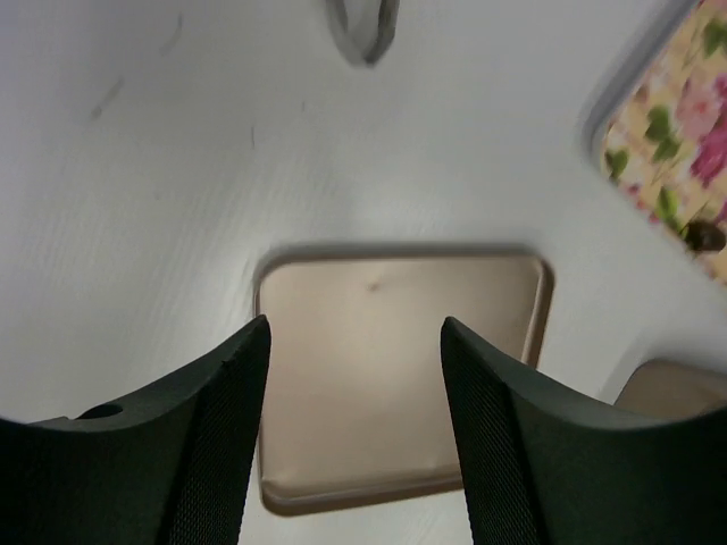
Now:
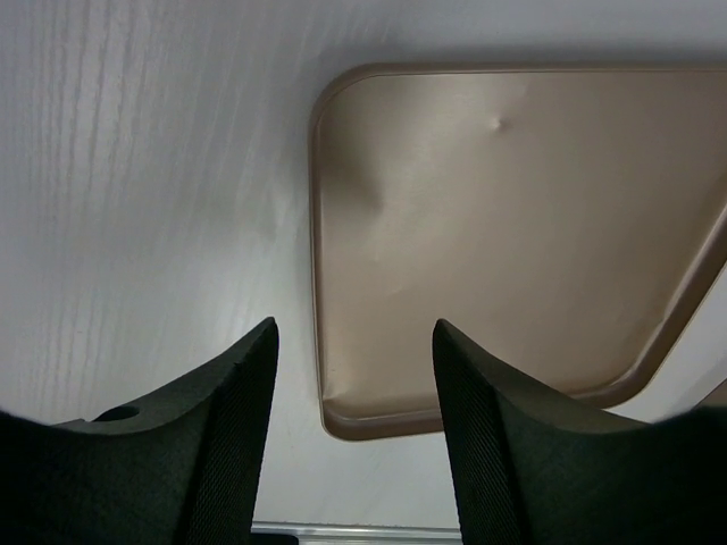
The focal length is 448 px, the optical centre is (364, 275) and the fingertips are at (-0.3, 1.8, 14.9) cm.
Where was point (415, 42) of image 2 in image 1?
[316, 244]
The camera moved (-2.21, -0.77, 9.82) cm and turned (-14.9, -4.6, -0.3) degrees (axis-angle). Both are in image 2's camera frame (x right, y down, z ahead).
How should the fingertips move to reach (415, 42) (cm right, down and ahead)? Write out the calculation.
Same point in image 1: (316, 244)
Lens distortion: small
Corrected for the turn = (316, 244) rotated by (14.9, 4.6, 0.3) degrees = (351, 122)
Shift in y = 122 - 42 = 80 px
Pixels from centre = 122 - 275 = -153 px
Depth = (focal length * move down - pixels from centre * move ahead) / shift = (448 * (-0.77) - (-153) * 9.82) / 80 = (-344.96 - (-1502.46)) / 80 = 1157.5 / 80 = 14.5 cm
Right of the camera = (x - centre x) * depth / focal length = (415 - 364) * 14.5 / 448 = 1.7 cm
Down from the camera = (y - centre y) * depth / focal length = (42 - 275) * 14.5 / 448 = -7.5 cm
From the fingertips = (right, down, depth) - fingertips = (1.7, -7.5, 14.5) - (-0.3, 1.8, 14.9) = (2.0, -9.3, -0.4) cm
If I closed now, would that point be between the fingertips? no
